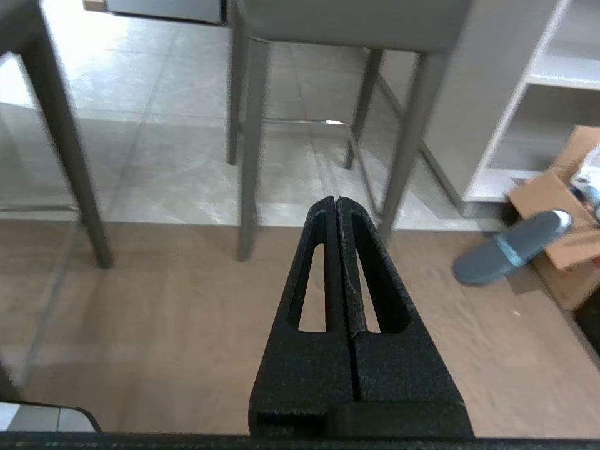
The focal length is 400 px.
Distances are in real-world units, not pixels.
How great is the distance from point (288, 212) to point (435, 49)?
1.985ft

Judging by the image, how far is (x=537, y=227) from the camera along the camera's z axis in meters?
0.982

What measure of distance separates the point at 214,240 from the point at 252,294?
0.652 feet

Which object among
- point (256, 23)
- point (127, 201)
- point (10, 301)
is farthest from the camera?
point (127, 201)

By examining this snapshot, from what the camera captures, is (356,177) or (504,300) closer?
(504,300)

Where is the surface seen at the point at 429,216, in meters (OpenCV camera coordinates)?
(0.398, -0.027, 1.249)

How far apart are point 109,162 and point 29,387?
2.338 ft

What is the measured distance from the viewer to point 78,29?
6.650 feet

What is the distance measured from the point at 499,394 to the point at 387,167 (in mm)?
830

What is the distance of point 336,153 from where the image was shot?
4.778 ft

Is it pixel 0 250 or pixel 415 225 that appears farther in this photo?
pixel 415 225

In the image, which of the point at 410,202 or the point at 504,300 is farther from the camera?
the point at 410,202

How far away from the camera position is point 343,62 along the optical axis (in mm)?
2154

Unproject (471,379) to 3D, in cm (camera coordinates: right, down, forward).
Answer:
(36.2, 32.5, 84.8)

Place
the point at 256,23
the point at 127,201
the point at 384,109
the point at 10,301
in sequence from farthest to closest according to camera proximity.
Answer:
the point at 384,109 > the point at 127,201 > the point at 10,301 > the point at 256,23

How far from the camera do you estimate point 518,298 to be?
1.034m

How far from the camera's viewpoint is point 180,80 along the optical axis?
5.693ft

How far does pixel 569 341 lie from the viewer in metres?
0.952

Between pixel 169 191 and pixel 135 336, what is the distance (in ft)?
1.572

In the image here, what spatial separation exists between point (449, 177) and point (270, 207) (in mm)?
553

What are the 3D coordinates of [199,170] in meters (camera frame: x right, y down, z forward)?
(-0.317, -0.170, 1.269)

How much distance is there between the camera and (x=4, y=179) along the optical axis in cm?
111.5

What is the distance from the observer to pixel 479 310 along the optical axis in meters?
0.989
